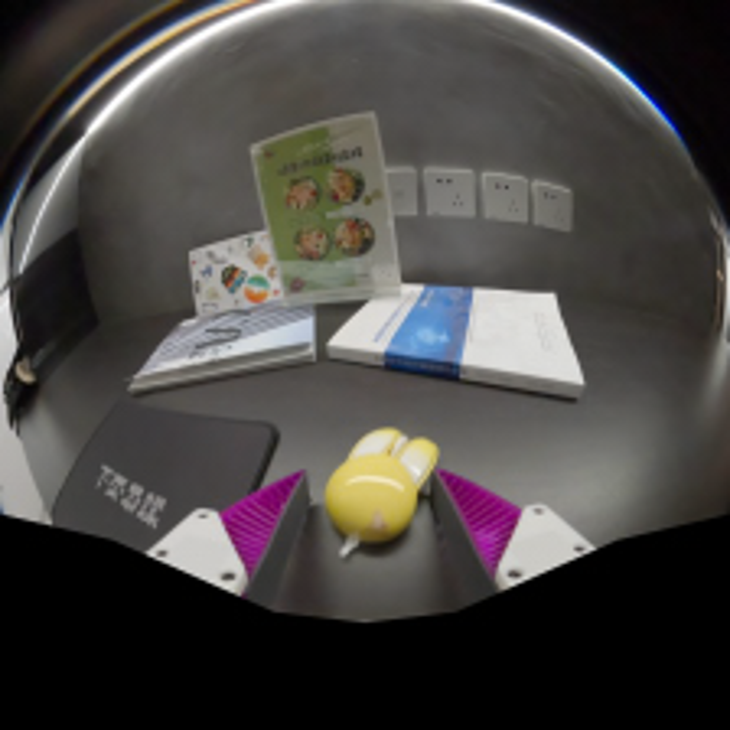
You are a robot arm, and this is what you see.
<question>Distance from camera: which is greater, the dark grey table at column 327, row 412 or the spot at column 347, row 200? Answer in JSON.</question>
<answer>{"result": "spot at column 347, row 200"}</answer>
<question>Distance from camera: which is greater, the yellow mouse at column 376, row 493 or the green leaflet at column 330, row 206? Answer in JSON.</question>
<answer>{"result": "green leaflet"}</answer>
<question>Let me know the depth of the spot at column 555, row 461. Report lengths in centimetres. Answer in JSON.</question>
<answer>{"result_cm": 19}</answer>
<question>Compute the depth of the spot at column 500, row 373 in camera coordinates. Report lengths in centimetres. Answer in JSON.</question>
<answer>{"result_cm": 27}</answer>
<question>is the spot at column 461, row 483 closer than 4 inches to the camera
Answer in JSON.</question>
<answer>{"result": false}</answer>
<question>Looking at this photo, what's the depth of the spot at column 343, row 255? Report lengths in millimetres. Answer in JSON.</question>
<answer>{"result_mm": 436}</answer>
